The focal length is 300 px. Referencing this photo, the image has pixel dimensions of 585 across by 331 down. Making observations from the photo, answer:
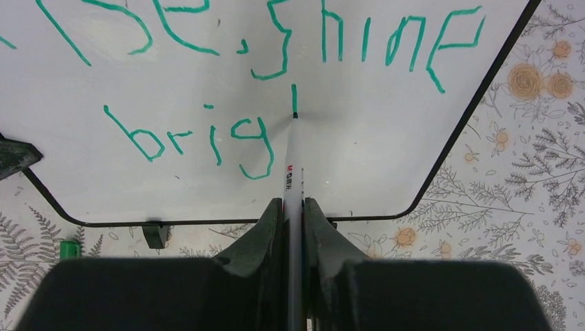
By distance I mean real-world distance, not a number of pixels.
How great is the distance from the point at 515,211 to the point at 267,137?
0.935ft

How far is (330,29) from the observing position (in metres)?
0.144

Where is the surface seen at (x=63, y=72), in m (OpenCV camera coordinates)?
(-0.119, -0.050, 0.151)

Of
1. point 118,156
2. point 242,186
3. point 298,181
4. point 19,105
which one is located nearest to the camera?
point 298,181

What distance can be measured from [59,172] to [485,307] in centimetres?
25.1

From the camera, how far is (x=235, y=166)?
0.693ft

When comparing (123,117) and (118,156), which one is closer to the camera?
(123,117)

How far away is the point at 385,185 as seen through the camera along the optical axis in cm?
23.6

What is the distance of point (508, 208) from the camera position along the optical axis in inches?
12.24

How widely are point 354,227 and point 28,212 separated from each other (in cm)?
30.6

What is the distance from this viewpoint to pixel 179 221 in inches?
10.19

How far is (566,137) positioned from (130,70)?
0.411 m

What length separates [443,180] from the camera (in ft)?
1.002

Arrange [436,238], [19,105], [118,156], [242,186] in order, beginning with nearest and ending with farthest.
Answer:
[19,105]
[118,156]
[242,186]
[436,238]

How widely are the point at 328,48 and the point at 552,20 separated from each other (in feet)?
1.067

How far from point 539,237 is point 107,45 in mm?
412

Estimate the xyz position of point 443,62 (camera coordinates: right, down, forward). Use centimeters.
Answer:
(8.0, -5.7, 16.0)

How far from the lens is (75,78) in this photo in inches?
6.10

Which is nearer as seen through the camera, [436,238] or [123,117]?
[123,117]

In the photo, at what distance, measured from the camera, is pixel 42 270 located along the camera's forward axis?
272 mm

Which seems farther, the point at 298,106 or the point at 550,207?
the point at 550,207

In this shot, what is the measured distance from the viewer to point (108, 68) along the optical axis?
15.2 centimetres

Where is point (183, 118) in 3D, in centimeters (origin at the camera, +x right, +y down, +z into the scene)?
(-6.7, -3.0, 17.8)
